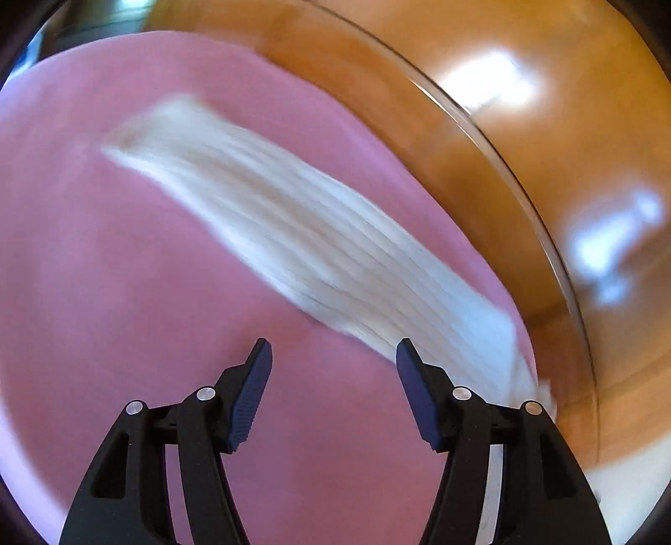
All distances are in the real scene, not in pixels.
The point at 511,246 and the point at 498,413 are 42.3cm apart.
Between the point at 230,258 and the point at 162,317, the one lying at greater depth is the point at 230,258.
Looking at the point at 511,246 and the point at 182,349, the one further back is the point at 511,246.
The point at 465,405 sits 6.9cm from the camera.
